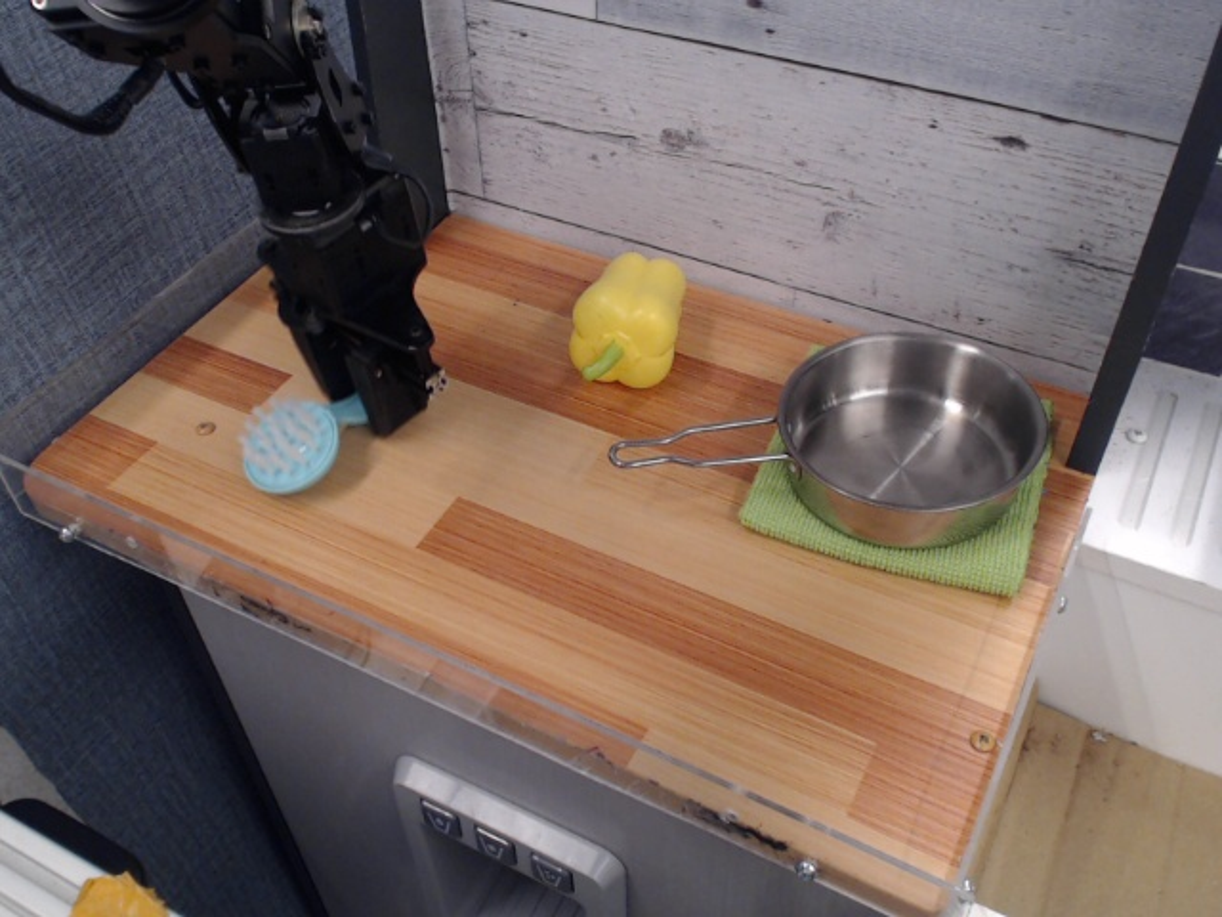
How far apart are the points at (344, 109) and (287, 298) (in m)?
0.113
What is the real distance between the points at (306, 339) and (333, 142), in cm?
9.8
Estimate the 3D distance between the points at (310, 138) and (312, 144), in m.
0.002
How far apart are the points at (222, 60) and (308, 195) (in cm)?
7.5
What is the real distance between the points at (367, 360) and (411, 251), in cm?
4.8
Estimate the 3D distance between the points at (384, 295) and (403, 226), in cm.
2.8
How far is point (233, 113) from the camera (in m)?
0.416
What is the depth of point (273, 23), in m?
0.352
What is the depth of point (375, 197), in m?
0.441
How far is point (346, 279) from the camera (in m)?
0.449
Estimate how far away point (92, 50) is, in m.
0.336
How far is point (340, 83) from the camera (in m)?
0.408
